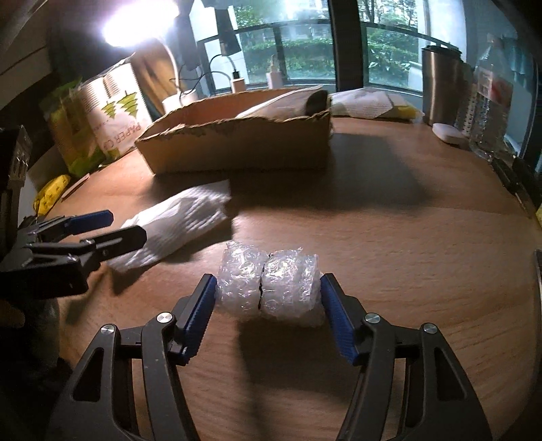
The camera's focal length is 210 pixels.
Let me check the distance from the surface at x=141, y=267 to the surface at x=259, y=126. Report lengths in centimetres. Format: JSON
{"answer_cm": 17.5}
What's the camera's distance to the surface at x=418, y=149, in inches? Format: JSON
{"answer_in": 8.9}
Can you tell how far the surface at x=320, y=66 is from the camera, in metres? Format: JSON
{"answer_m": 1.504}
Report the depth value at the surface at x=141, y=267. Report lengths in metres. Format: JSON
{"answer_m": 0.167}
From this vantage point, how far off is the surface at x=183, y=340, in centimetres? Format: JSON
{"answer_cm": 6.6}
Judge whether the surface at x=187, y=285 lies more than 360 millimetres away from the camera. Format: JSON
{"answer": false}
